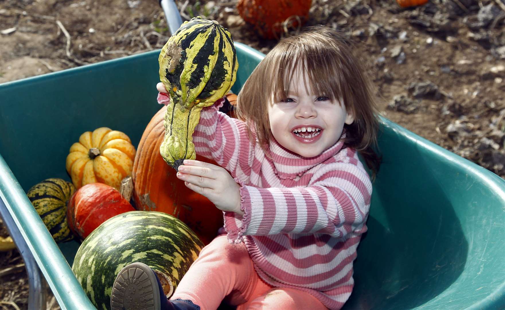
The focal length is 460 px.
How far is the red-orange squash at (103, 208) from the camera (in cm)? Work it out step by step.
Opposite edges: (68, 223), (120, 193)
Real span: about 26.0 cm
Apparent span = sqrt((120 - 68)^2 + (223 - 193)^2) = 60 px
Depth = focal length * real span / apparent span = 460 * 26.0 / 60 = 199.3 cm
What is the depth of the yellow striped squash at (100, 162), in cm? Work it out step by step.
Opposite edges: (66, 157), (134, 157)
Real span: about 32.7 cm
Apparent span = 134 - 66 = 68 px
Depth = focal length * real span / apparent span = 460 * 32.7 / 68 = 221.2 cm
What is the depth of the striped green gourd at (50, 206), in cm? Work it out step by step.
Opposite edges: (56, 178), (56, 242)
Real span: about 29.1 cm
Apparent span = 242 - 178 = 64 px
Depth = focal length * real span / apparent span = 460 * 29.1 / 64 = 209.2 cm
